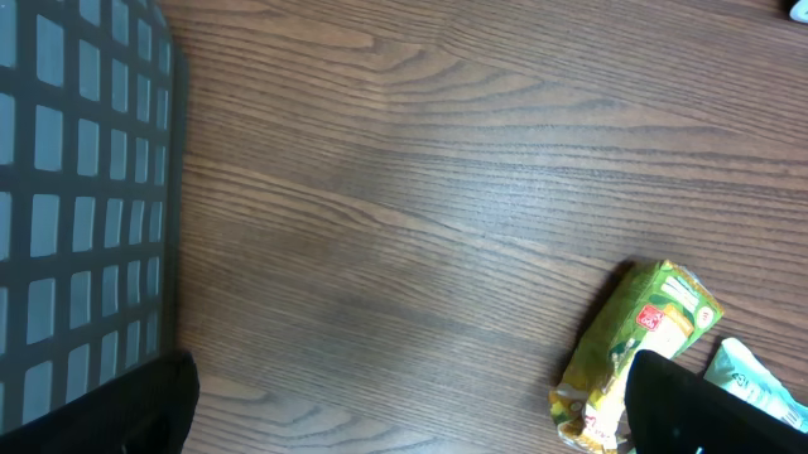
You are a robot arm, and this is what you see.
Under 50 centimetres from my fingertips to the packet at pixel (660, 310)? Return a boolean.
True
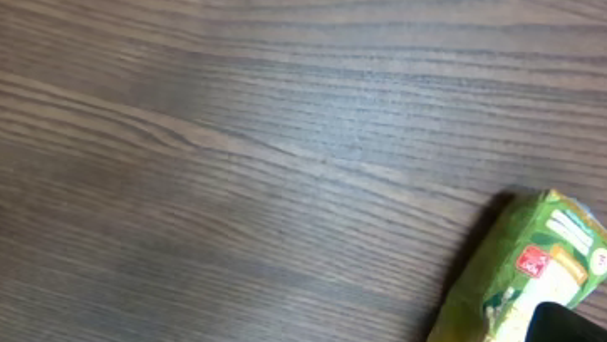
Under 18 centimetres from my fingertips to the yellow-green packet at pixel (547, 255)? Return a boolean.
False
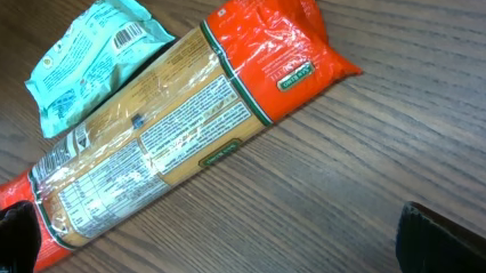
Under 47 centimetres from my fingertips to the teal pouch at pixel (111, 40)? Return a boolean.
True
